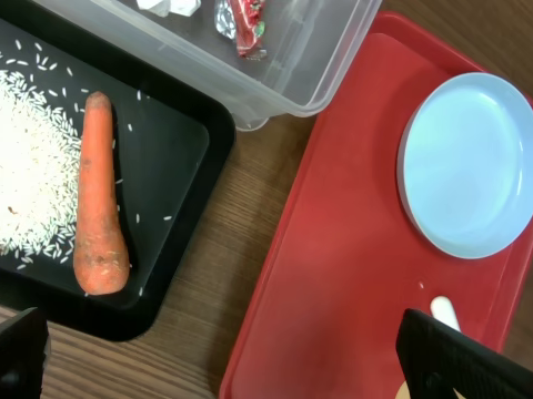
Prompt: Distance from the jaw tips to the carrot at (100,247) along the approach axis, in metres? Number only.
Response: 0.137

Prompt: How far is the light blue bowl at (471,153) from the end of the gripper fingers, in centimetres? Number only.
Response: 39.2

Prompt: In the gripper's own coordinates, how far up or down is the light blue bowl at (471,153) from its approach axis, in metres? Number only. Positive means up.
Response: -0.049

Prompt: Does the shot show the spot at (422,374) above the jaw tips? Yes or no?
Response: No

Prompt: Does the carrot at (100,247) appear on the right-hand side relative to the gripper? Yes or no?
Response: No

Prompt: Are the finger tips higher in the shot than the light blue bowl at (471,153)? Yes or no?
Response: No

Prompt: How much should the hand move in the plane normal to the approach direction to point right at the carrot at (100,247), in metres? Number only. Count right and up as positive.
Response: (-0.086, -0.066)

